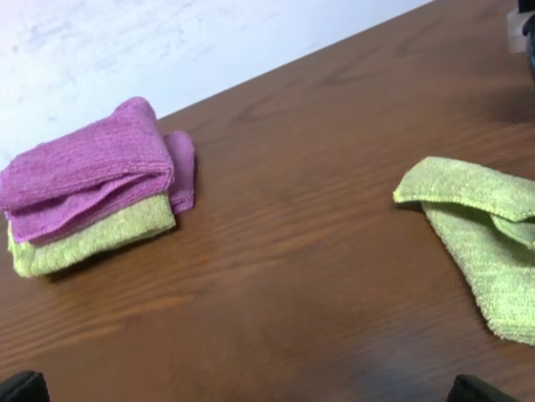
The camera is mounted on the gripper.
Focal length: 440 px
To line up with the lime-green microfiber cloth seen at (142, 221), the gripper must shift left.
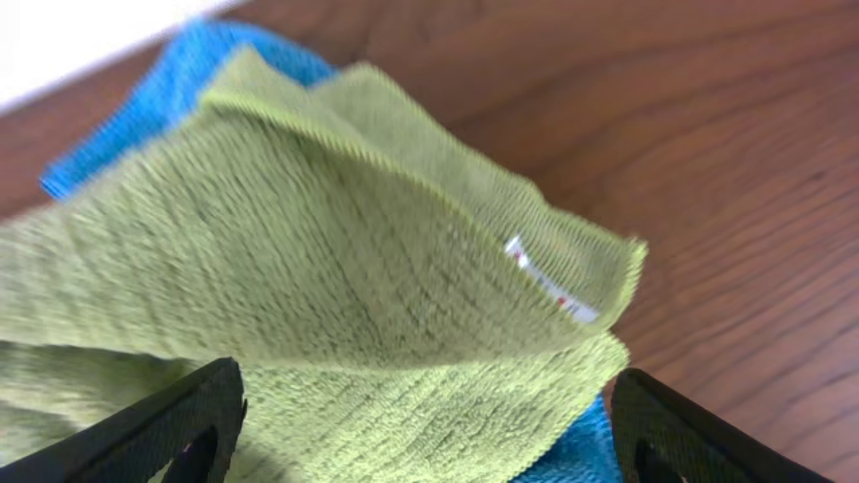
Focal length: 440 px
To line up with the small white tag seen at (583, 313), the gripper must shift right.
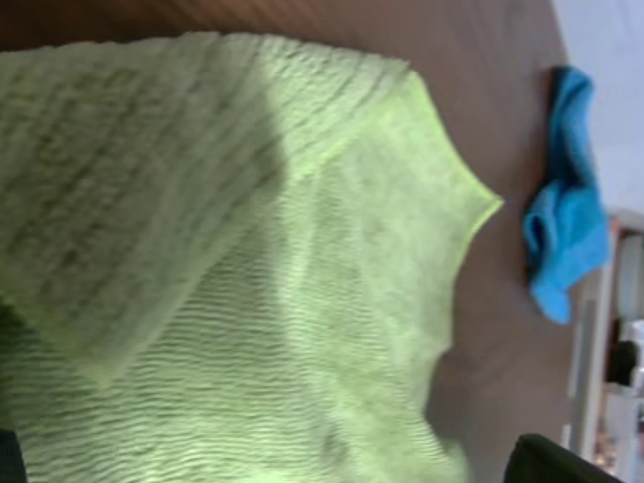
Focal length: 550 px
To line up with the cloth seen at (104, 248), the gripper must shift left.
